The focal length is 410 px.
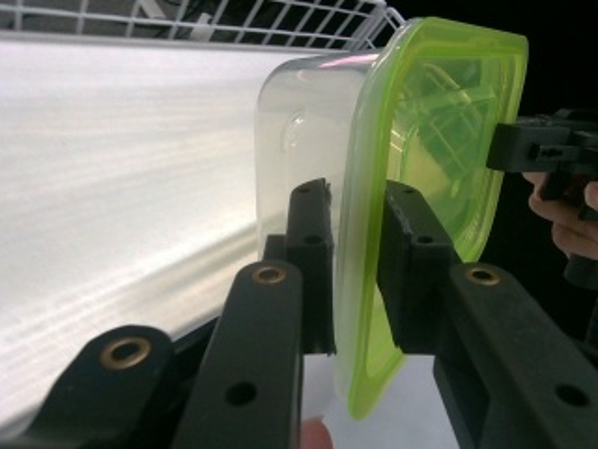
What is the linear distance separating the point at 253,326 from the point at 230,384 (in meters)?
0.011

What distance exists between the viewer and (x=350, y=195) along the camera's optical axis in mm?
98

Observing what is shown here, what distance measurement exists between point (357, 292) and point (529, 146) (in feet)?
0.469

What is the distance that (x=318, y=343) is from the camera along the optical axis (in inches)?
3.35

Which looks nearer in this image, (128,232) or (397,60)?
(397,60)

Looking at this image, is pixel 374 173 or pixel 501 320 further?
pixel 374 173

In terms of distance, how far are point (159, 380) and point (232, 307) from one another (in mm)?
16

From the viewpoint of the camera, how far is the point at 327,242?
0.269 feet

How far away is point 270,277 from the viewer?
76 millimetres

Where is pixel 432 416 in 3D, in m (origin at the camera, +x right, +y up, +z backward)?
(0.155, -0.221, -0.457)

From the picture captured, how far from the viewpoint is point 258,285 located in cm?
7.2

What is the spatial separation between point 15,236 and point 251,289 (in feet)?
0.774

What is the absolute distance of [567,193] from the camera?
0.800 ft

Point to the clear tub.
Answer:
[307,131]

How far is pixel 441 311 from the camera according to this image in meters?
0.079

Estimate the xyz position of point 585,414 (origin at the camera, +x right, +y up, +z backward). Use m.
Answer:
(0.033, -0.022, -0.044)

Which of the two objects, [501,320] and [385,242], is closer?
[501,320]

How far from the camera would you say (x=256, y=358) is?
0.056 m
